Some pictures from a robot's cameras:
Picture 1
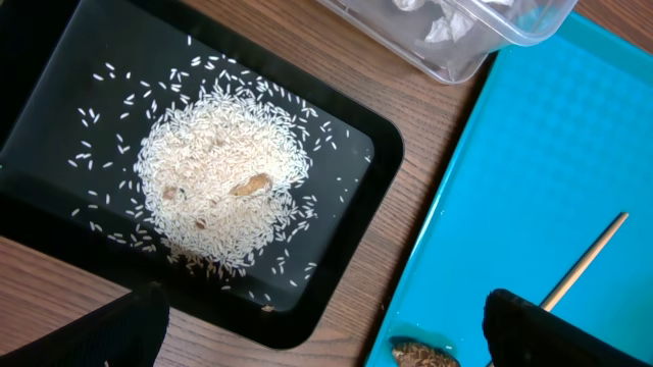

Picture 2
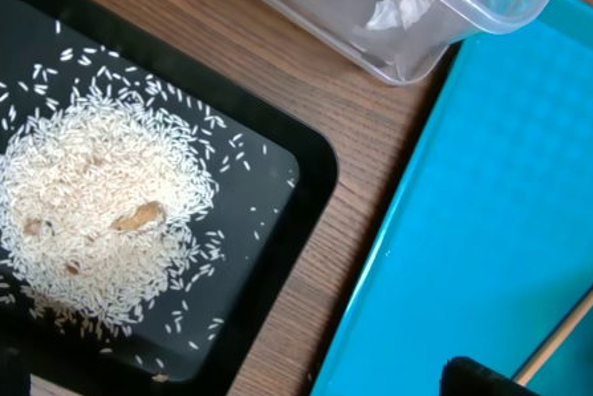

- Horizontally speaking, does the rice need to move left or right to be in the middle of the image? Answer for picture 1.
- Right
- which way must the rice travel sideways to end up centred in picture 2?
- Right
